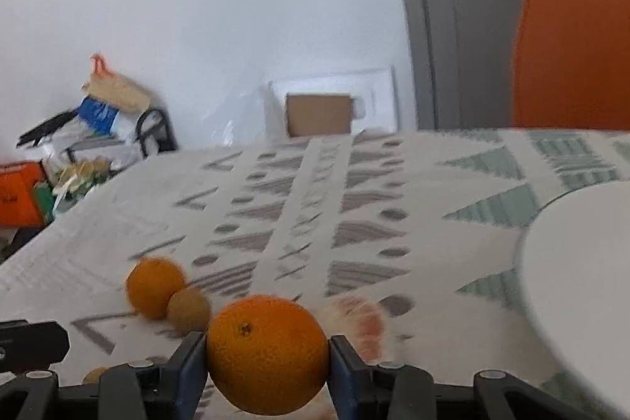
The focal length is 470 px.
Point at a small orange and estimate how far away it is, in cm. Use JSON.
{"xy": [268, 362], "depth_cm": 11.8}
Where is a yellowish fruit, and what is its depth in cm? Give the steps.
Position in the image: (188, 305)
Opposite edges: (170, 321), (208, 302)
Apparent size = √((208 - 170)² + (321 - 302)²) = 42 px
Real size ≈ 2.4 cm
Depth = focal length · real size / apparent size = 470 · 2.4 / 42 = 26.9 cm
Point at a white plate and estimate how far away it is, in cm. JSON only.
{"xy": [622, 265], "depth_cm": 21.4}
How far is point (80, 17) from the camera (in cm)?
176.3
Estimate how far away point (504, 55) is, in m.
1.380
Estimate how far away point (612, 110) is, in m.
0.549
